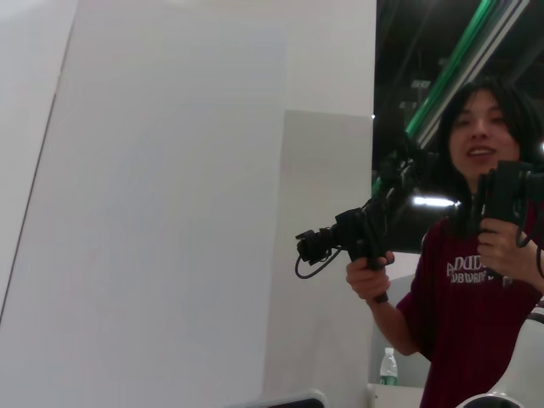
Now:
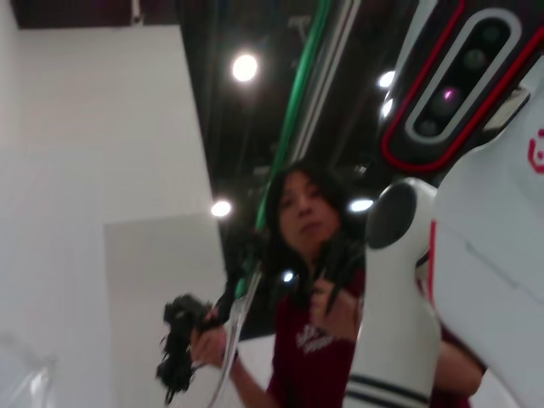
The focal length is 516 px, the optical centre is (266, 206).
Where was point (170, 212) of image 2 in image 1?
[328, 111]
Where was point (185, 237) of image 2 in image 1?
[337, 140]
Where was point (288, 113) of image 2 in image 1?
[470, 26]
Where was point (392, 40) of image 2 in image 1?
out of view
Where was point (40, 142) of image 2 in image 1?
[219, 17]
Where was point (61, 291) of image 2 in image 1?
[241, 166]
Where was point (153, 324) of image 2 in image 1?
[291, 215]
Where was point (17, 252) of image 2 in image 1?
[208, 120]
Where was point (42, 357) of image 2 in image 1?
[217, 220]
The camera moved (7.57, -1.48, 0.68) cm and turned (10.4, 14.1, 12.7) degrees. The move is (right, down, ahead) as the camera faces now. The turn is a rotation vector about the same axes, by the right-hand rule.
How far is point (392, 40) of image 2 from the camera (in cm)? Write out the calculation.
In image 1: out of view, so can't triangulate
Depth ≈ 511.1 cm
